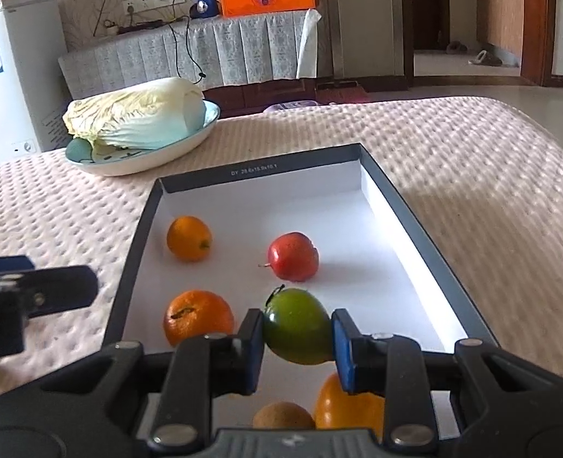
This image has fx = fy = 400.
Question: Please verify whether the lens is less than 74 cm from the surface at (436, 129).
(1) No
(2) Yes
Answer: 2

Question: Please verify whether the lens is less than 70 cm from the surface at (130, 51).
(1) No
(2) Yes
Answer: 1

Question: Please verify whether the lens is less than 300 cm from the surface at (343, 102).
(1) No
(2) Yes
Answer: 2

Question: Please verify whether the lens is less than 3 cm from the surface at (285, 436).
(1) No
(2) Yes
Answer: 1

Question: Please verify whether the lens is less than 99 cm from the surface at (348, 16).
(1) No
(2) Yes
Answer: 1

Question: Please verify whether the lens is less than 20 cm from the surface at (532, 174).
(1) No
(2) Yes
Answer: 1

